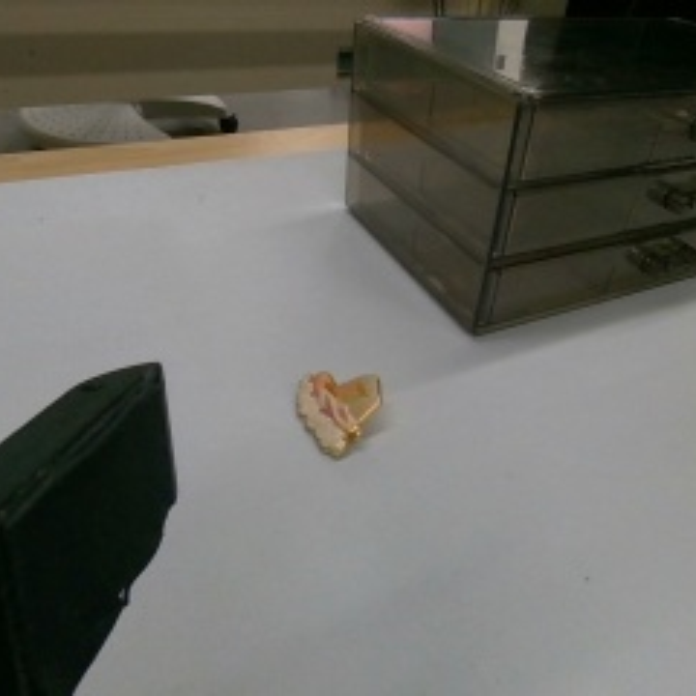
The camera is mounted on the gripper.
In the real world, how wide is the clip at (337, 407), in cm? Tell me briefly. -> The span of the clip at (337, 407) from edge to edge is 2.6 centimeters.
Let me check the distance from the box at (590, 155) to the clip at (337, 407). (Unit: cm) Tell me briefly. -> The estimated distance from the clip at (337, 407) to the box at (590, 155) is 14.3 centimeters.
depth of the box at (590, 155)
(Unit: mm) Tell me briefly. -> The box at (590, 155) appears at a camera distance of 253 millimeters.
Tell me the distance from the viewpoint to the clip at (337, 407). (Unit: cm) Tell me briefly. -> Along the camera's viewing axis, the clip at (337, 407) is 23.0 centimeters out.
